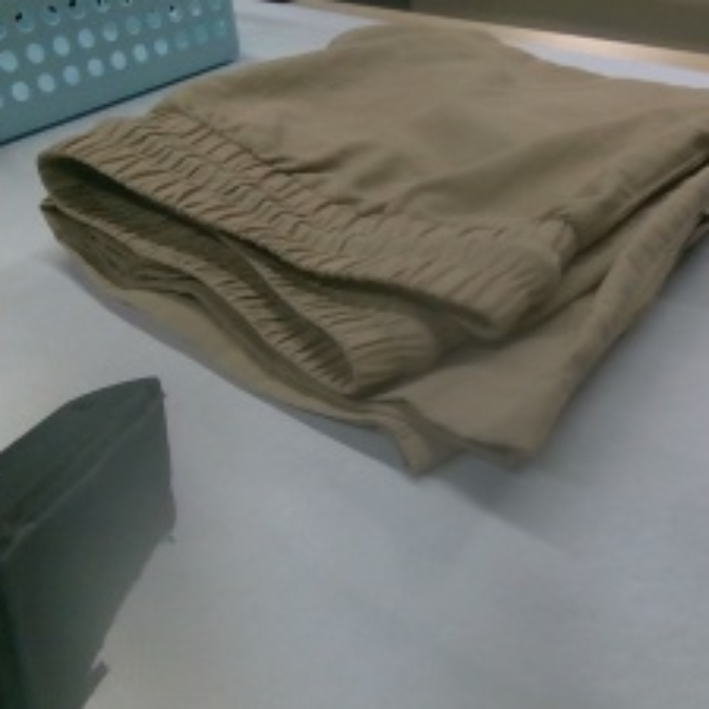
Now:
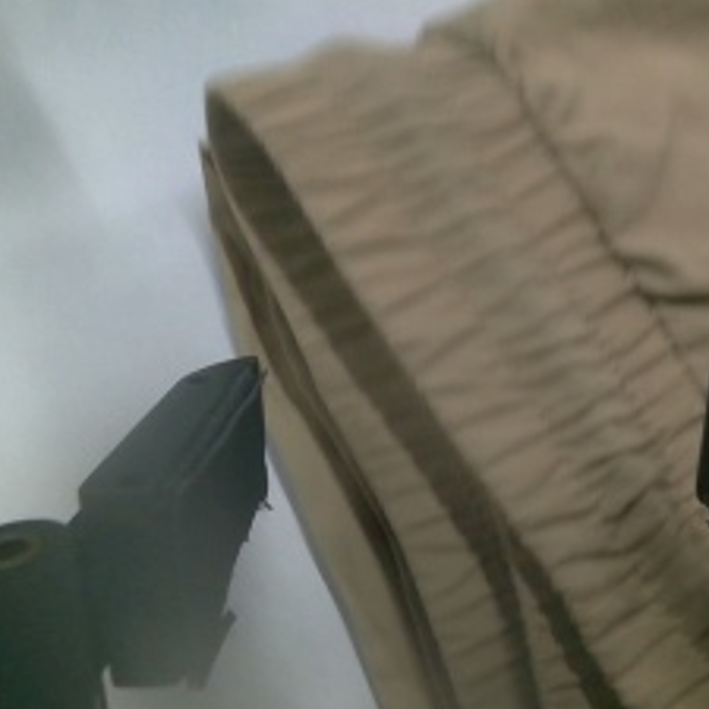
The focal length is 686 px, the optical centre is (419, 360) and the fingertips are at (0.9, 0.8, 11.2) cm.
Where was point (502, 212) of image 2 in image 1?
[201, 155]
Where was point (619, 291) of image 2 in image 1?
[268, 171]
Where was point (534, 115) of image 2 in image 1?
[206, 124]
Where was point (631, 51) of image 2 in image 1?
[254, 104]
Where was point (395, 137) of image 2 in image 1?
[139, 139]
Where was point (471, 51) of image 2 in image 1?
[168, 110]
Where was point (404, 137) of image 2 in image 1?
[143, 139]
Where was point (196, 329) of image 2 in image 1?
[68, 302]
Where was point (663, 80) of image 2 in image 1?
[273, 109]
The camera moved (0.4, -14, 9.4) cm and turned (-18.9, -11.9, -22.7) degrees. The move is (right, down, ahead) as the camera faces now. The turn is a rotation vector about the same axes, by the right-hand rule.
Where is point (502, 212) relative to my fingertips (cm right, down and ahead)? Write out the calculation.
In image 1: (201, 155)
Lens distortion: small
With the camera's turn undone = (201, 155) rotated by (18.9, 11.9, 22.7) degrees = (480, -167)
Shift in y = -167 − 212 = -379 px
Pixels from centre = -167 − 360 = -527 px
Depth = (focal length × move down − pixels from centre × move ahead) / shift = (686 × (-14) − (-527) × 9.4) / (-379) = (-9604 − (-4953.8)) / (-379) = -4650.2 / (-379) = 12.3 cm
Right of the camera = (x − centre x) × depth / focal length = (502 − 419) × 12.3 / 686 = 1.5 cm
Down from the camera = (y − centre y) × depth / focal length = (212 − 360) × 12.3 / 686 = -2.7 cm
Offset = (right, down, depth) − fingertips = (1.5, -2.7, 12.3) − (0.9, 0.8, 11.2) = (0.6, -3.5, 1.1) cm
Between the fingers? no
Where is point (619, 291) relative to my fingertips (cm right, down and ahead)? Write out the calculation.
In image 1: (268, 171)
Lens distortion: small
With the camera's turn undone = (268, 171) rotated by (18.9, 11.9, 22.7) degrees = (544, -122)
Shift in y = -122 − 291 = -413 px
Pixels from centre = -122 − 360 = -482 px
Depth = (focal length × move down − pixels from centre × move ahead) / shift = (686 × (-14) − (-482) × 9.4) / (-413) = (-9604 − (-4530.8)) / (-413) = -5073.2 / (-413) = 12.3 cm
Right of the camera = (x − centre x) × depth / focal length = (619 − 419) × 12.3 / 686 = 3.6 cm
Down from the camera = (y − centre y) × depth / focal length = (291 − 360) × 12.3 / 686 = -1.2 cm
Offset = (right, down, depth) − fingertips = (3.6, -1.2, 12.3) − (0.9, 0.8, 11.2) = (2.7, -2.0, 1.1) cm
Between the fingers? no
